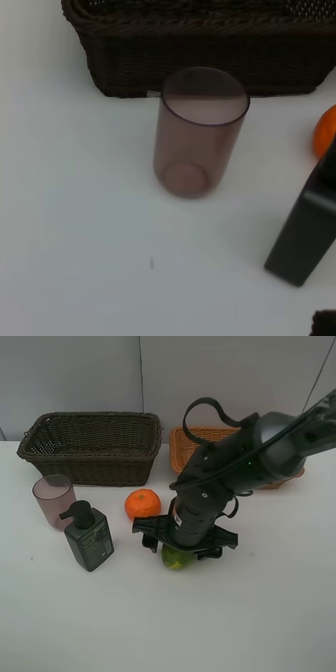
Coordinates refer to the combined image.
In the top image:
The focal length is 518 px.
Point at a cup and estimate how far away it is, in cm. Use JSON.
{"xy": [199, 133], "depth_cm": 38.6}
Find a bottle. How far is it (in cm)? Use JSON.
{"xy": [325, 213], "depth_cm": 33.9}
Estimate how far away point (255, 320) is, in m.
0.395
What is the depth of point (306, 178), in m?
0.483
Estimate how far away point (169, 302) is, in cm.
40.0
